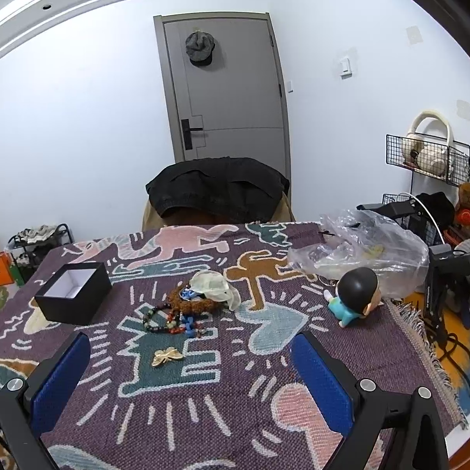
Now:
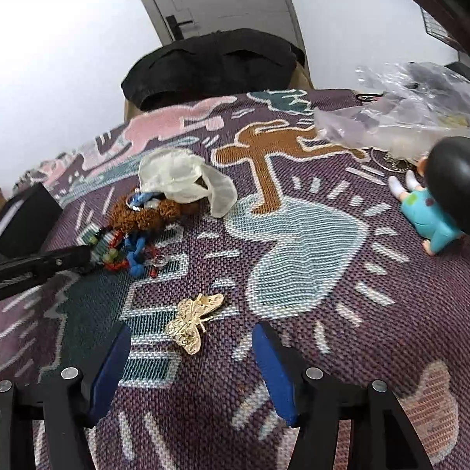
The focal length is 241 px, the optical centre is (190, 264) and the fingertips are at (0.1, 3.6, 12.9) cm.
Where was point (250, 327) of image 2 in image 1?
[252, 358]
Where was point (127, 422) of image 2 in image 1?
[194, 403]
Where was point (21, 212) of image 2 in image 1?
[89, 283]
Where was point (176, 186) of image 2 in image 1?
[215, 292]
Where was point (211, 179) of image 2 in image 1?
[231, 290]
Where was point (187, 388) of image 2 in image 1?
[226, 381]
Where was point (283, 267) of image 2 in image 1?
[265, 334]
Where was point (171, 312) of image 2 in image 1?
[212, 353]
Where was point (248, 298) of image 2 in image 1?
[249, 347]
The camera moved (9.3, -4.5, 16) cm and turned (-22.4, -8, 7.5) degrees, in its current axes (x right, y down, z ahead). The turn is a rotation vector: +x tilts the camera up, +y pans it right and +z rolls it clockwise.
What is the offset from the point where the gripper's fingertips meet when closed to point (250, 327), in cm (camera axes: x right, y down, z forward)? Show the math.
Match in image 1: (252, 358)
Lens distortion: too large to triangulate
Depth ≈ 13.5 cm
Right of the camera ≈ 3.6 cm
Down from the camera ≈ 3.7 cm
From the fingertips = (right, down, depth) - fingertips = (3.6, 3.7, 13.5) - (0.1, 3.6, 12.9) = (3.5, 0.1, 0.6) cm
Would closing now pinch that exact spot? maybe
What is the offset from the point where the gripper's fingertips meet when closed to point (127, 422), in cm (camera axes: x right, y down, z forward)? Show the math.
Match in image 1: (194, 403)
Lens distortion: significant, but it mostly cancels in the depth
Without the rotation = (194, 403) rotated by (22.4, 8, -7.5) degrees = (236, 294)
Shift in y = 294 - 422 = -128 px
Pixels from centre = 294 - 264 = 30 px
Depth = (focal length * move down - pixels from centre * move ahead) / shift = (241 * (-4.5) - 30 * 16) / (-128) = (-1084.5 - 480) / (-128) = -1564.5 / (-128) = 12.2 cm
Right of the camera ≈ -3.9 cm
Down from the camera ≈ 9.8 cm
From the fingertips = (right, down, depth) - fingertips = (-3.9, 9.8, 12.2) - (0.1, 3.6, 12.9) = (-4.0, 6.2, -0.7) cm
Would closing now pinch that exact spot? no
